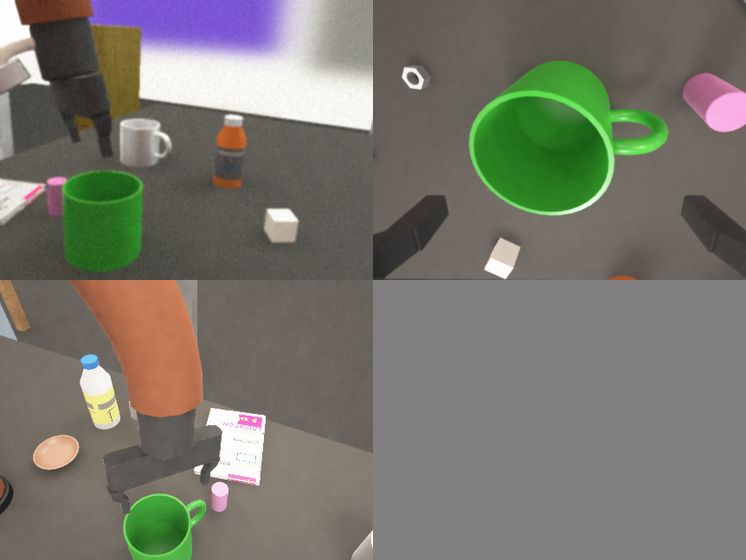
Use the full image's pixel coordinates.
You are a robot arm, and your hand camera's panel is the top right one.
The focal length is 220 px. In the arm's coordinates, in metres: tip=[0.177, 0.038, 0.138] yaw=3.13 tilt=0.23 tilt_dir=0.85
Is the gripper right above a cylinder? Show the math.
Cylinder: pixel (716, 102)
Spot straight below the gripper: (583, 106)
Gap right in the picture ≈ 0.085 m
Gap up in the picture ≈ 0.024 m
Picture right, in the arm's axes = (cos(yaw), sin(yaw)) = (cos(3.13), sin(3.13)) = (-1.000, 0.012)
Picture up, in the arm's axes = (-sin(yaw), cos(yaw)) = (-0.012, -1.000)
Move = gap right × picture right + gap up × picture up = 0.085 × (-1.000, 0.012) + 0.024 × (-0.012, -1.000) = (-0.085, -0.023) m
New position = tip + move = (0.177, 0.038) + (-0.085, -0.023) = (0.092, 0.015) m
Length of the move = √((-0.085)² + (-0.023)²) = 0.088 m
Lined up (within 0.02 m)? 0.088 ≥ 0.02, so no
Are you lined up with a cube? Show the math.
Cube: pixel (503, 258)
Spot straight below the gripper: (583, 106)
Gap right in the picture ≈ -0.097 m
Gap up in the picture ≈ -0.213 m
Picture right, in the arm's axes = (cos(yaw), sin(yaw)) = (cos(3.13), sin(3.13)) = (-1.000, 0.012)
Picture up, in the arm's axes = (-sin(yaw), cos(yaw)) = (-0.012, -1.000)
Move = gap right × picture right + gap up × picture up = -0.097 × (-1.000, 0.012) + (-0.213) × (-0.012, -1.000) = (0.100, 0.212) m
New position = tip + move = (0.177, 0.038) + (0.100, 0.212) = (0.277, 0.250) m
Length of the move = √(0.100² + 0.212²) = 0.234 m
Lined up (within 0.02 m)? 0.234 ≥ 0.02, so no
